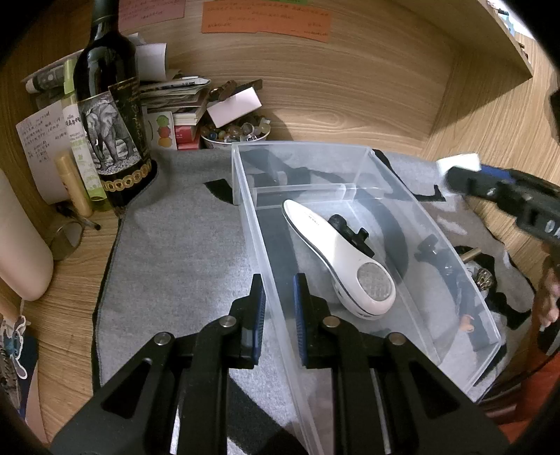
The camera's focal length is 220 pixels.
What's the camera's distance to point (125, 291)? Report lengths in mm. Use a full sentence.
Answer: The range from the camera to point (125, 291) is 154 millimeters.
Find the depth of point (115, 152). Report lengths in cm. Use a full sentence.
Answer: From where the picture was taken, point (115, 152) is about 15.5 centimeters away.
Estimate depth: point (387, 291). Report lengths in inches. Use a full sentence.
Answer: Point (387, 291) sits 5.8 inches from the camera.
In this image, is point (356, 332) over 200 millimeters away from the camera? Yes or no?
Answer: No
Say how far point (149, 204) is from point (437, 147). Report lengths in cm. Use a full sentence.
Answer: The 3D distance between point (149, 204) and point (437, 147) comes to 58.8 centimeters.
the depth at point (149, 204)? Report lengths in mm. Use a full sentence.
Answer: Point (149, 204) sits 210 millimeters from the camera.
